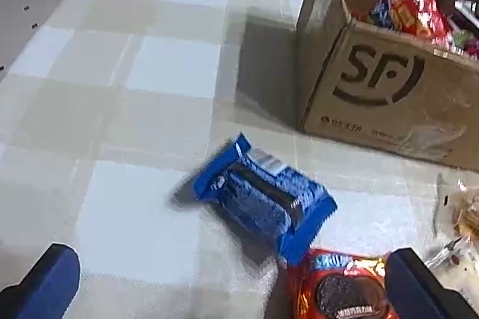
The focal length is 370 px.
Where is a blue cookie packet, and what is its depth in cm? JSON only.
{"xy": [262, 194], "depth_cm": 21.9}
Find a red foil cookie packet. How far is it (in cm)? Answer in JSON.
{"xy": [338, 293], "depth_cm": 19.1}
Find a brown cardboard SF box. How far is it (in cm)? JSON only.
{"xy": [384, 89], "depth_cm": 25.8}
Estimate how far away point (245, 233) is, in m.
0.234
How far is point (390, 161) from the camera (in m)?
0.301
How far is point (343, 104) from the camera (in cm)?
27.8
